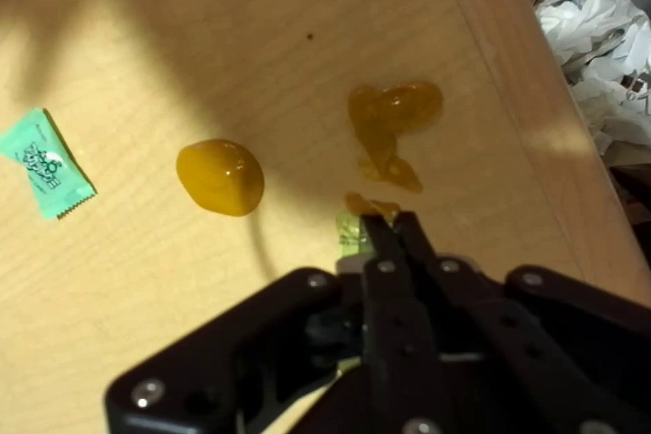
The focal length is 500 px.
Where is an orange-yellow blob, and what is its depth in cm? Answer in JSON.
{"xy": [221, 176], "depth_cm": 24.9}
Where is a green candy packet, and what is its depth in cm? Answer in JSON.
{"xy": [45, 162], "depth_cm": 28.2}
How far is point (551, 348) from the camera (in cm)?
9.1
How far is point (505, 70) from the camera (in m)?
0.20
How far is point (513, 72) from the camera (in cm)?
20.0
